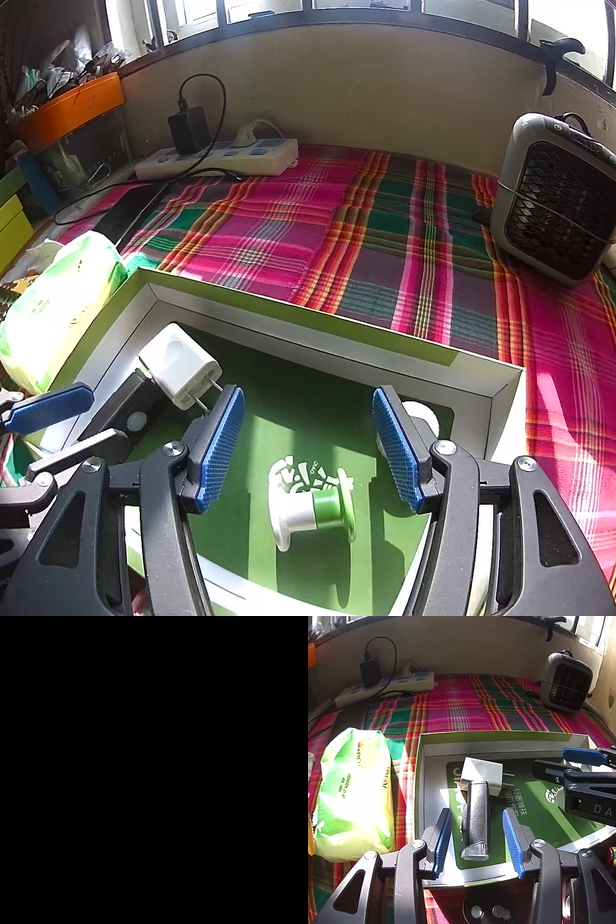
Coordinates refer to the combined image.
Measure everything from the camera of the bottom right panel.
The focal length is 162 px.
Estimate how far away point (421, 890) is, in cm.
5.4
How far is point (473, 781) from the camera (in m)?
0.15
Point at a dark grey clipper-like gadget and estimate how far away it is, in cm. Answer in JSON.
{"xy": [476, 817], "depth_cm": 12.2}
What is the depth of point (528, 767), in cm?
19.7
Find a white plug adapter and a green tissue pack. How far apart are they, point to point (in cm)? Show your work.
White plug adapter: pixel (480, 777), depth ≈ 15.4 cm
Green tissue pack: pixel (353, 786), depth ≈ 11.1 cm
Gap across the image ≈ 11.1 cm
Depth gap = 15.4 − 11.1 = 4.3 cm
Straight-line distance = √(gap across the image² + depth gap²) = √(11.1² + 4.3²) = 11.9 cm
